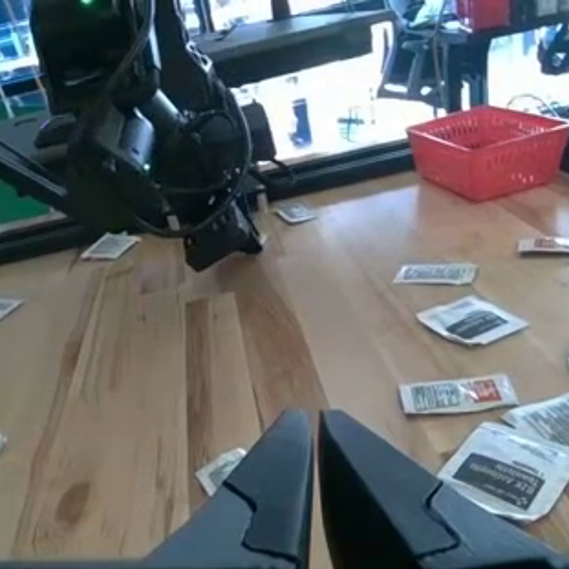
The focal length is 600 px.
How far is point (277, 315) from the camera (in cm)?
46.9
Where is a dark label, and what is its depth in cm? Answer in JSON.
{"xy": [494, 476], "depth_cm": 28.2}
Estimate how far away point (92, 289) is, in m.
0.587
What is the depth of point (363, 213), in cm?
62.2
